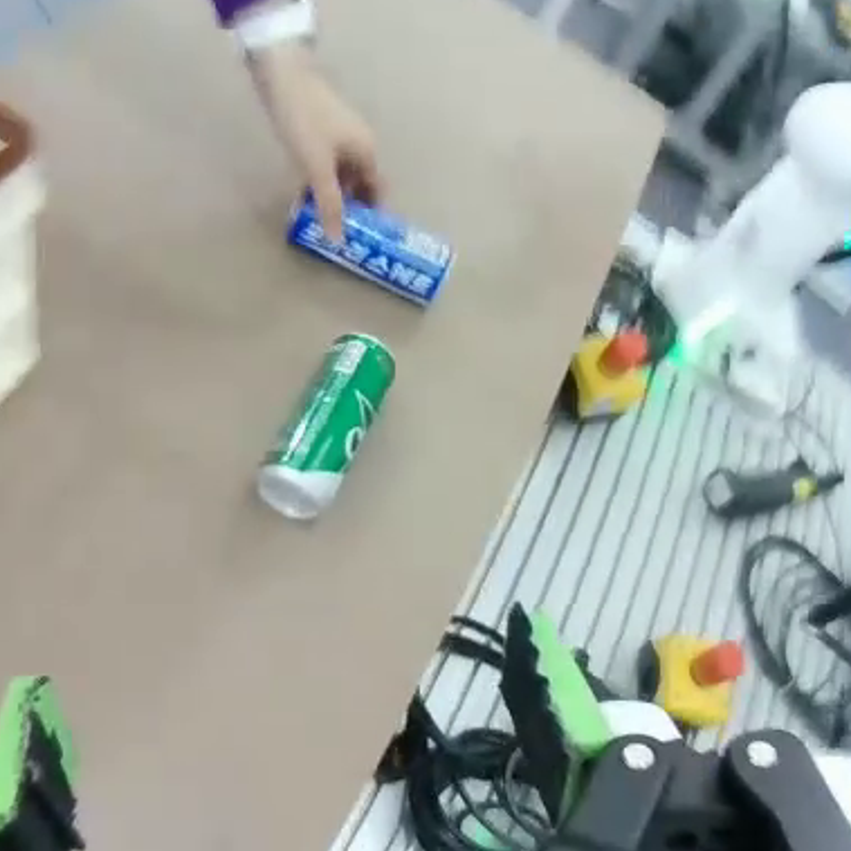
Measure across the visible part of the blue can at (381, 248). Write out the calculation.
Real size ~ 13.5 cm
Edges: (295, 209), (446, 279)
Apparent size = sqrt((446 - 295)**2 + (279 - 209)**2) = 166 px
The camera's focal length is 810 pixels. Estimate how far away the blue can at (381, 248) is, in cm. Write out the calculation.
Distance from the camera = focal length * real size / apparent size = 810 * 13.5 / 166 = 65.9 cm
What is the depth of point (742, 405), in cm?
91.3
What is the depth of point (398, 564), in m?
0.551
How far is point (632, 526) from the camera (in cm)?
80.2
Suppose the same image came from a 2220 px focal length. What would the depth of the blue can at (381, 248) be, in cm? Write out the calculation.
Distance from the camera = focal length * real size / apparent size = 2220 * 13.5 / 166 = 180.5 cm
